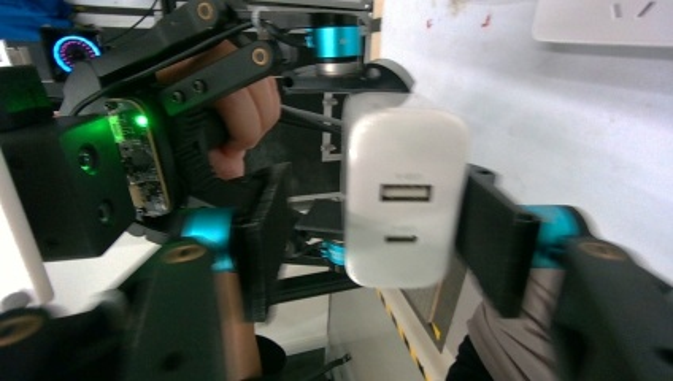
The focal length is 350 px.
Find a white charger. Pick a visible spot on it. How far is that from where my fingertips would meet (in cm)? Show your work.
Where the fingertips would meet: at (363, 210), depth ≈ 11.2 cm
White charger: at (405, 138), depth ≈ 9.4 cm
Forward = object depth - fingertip depth = 9.4 - 11.2 = -1.8 cm
Right of the fingertips ≈ 1.0 cm
Down from the fingertips ≈ -2.0 cm
Distance = √(forward² + right² + down²) = √((-1.8)² + 1.0² + (-2.0)²) = 2.9 cm
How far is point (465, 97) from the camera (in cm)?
34.1
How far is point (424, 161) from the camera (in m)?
0.097
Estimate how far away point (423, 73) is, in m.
0.408
